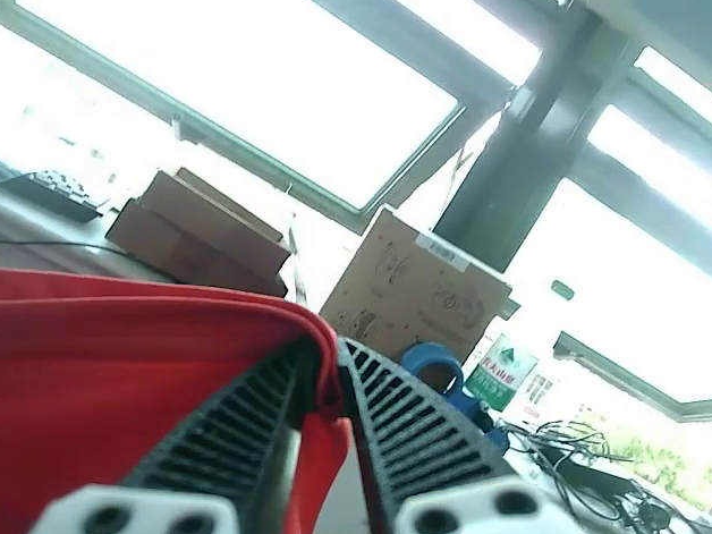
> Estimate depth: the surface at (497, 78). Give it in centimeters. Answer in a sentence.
The camera sees the surface at (497, 78) at a depth of 102.6 centimeters.
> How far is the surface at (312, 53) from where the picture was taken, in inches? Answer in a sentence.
From the lens, the surface at (312, 53) is about 41.3 inches away.
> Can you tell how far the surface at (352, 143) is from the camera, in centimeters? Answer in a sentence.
The estimated depth of the surface at (352, 143) from the camera is 115.4 centimeters.
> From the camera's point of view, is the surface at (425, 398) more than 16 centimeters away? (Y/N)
N
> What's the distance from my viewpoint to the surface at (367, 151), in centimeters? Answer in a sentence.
The camera is separated from the surface at (367, 151) by 116.1 centimeters.
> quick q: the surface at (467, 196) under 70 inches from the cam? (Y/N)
Y
